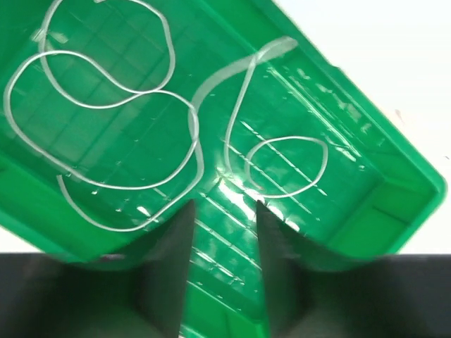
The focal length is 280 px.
By how much, and which way, is the green tray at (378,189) off to the side of the gripper?
(A) left 17.5 cm (B) right 17.5 cm
(B) right 17.5 cm
What is the depth value of the green tray?
(A) 55.6 cm (B) 15.1 cm (C) 29.0 cm
(C) 29.0 cm
